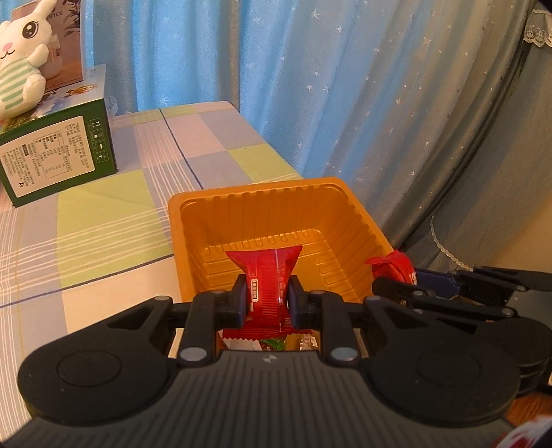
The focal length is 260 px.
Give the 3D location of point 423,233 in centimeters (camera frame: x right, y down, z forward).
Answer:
(75.9, 7.9, 110.1)

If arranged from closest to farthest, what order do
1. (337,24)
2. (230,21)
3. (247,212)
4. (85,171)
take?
(247,212)
(85,171)
(230,21)
(337,24)

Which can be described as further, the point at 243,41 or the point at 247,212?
the point at 243,41

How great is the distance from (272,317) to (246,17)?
63.7 cm

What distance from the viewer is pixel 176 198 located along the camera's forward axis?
25.1cm

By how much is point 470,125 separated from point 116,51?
1.219 meters

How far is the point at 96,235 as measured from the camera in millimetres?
270

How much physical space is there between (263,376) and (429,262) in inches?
48.40

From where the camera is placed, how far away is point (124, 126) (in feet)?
1.466

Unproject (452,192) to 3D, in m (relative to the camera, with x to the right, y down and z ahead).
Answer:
(0.816, -0.114, 0.935)

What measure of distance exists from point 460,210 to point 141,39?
4.047ft

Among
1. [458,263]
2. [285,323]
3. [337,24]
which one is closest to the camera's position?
[285,323]

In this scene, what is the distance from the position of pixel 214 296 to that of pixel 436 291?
167 mm

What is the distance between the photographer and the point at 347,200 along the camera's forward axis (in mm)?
301

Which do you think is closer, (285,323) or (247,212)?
(285,323)

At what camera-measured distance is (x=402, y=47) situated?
57.9 cm

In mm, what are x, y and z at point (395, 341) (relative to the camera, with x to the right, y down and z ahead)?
(36, 35, 61)

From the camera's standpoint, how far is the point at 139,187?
33.6cm

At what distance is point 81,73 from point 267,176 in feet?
1.261

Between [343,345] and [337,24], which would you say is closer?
[343,345]

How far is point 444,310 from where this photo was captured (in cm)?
11.1

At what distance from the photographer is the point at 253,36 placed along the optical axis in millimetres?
517

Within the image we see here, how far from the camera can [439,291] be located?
16.0 centimetres
